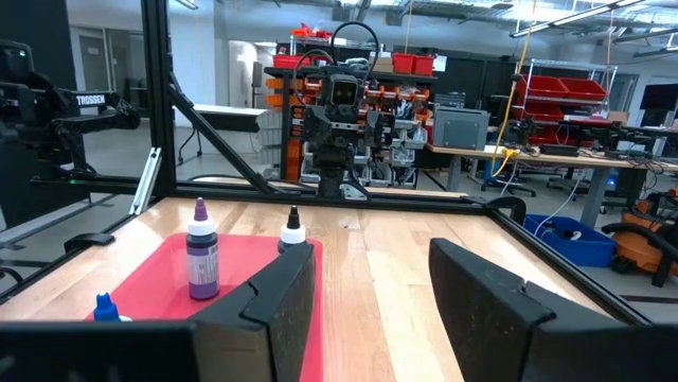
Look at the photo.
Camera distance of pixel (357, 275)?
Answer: Roughly 0.492 m.
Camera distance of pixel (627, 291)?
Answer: Roughly 1.962 m.
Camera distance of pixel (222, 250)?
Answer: Roughly 0.430 m.
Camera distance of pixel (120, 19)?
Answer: Roughly 3.759 m.
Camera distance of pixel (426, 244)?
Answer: Roughly 0.612 m.
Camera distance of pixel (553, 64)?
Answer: Roughly 3.850 m.
